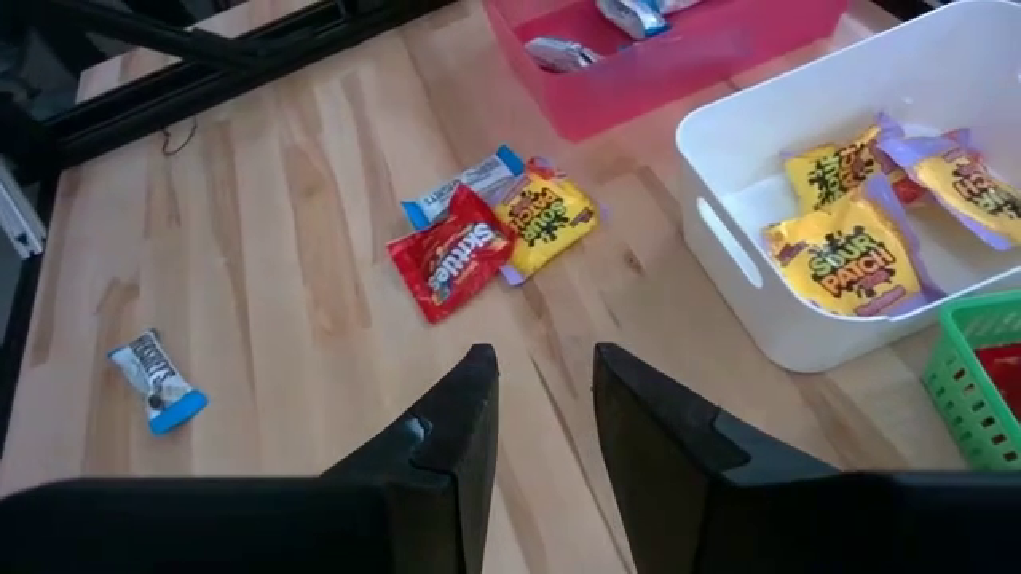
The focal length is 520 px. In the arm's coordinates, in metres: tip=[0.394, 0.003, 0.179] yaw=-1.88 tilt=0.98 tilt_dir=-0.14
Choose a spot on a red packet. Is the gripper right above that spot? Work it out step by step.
Red packet: at (452, 254)
Spot straight below the gripper: (620, 522)
Error right in the image ≈ -0.087 m
Error up in the image ≈ 0.162 m
Image right, in the arm's axes = (cos(yaw), sin(yaw)) = (cos(-1.88), sin(-1.88)) = (-0.304, -0.953)
Image up, in the arm's axes = (-sin(yaw), cos(yaw)) = (0.953, -0.304)
Move = error right · image right + error up · image up = -0.087 · (-0.304, -0.953) + 0.162 · (0.953, -0.304) = (0.181, 0.034) m
Target = tip + move = (0.394, 0.003) + (0.181, 0.034) = (0.575, 0.037) m
Distance to move = √(0.181² + 0.034²) = 0.184 m
Lined up (within 0.02 m)? 0.184 ≥ 0.02, so no
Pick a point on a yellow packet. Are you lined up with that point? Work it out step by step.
Yellow packet: at (543, 222)
Spot straight below the gripper: (620, 522)
Error right in the image ≈ -0.027 m
Error up in the image ≈ 0.179 m
Image right, in the arm's axes = (cos(yaw), sin(yaw)) = (cos(-1.88), sin(-1.88)) = (-0.304, -0.953)
Image up, in the arm's axes = (-sin(yaw), cos(yaw)) = (0.953, -0.304)
Move = error right · image right + error up · image up = -0.027 · (-0.304, -0.953) + 0.179 · (0.953, -0.304) = (0.179, -0.029) m
Target = tip + move = (0.394, 0.003) + (0.179, -0.029) = (0.573, -0.026) m
Distance to move = √(0.179² + (-0.029)²) = 0.181 m
Lined up (within 0.02 m)? 0.181 ≥ 0.02, so no
